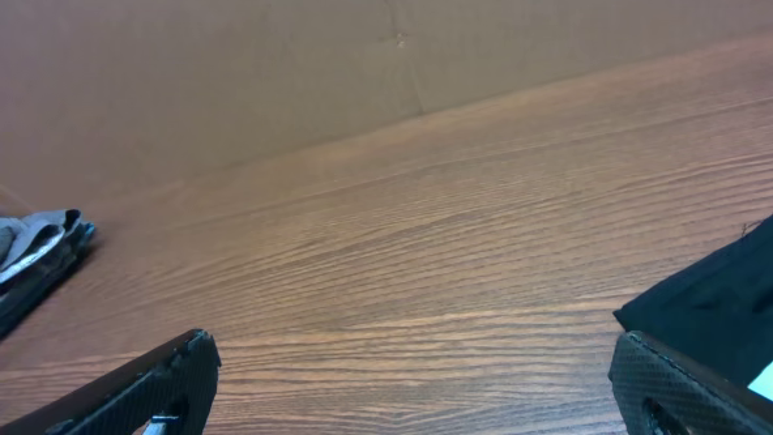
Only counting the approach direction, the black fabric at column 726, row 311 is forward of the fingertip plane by 123 mm.
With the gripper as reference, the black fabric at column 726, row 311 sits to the right.
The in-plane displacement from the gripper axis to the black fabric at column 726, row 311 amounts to 180 mm right and 89 mm down.
